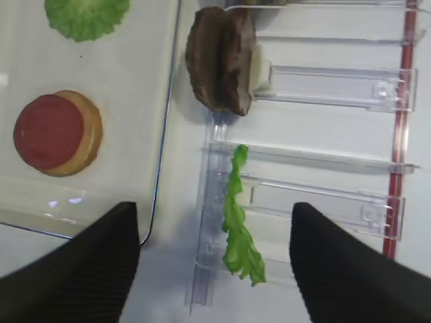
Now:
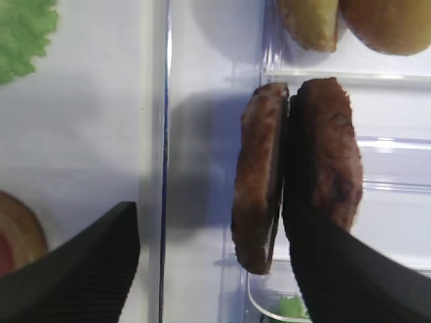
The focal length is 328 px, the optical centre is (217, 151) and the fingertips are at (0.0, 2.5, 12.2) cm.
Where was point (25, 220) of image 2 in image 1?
[93, 109]
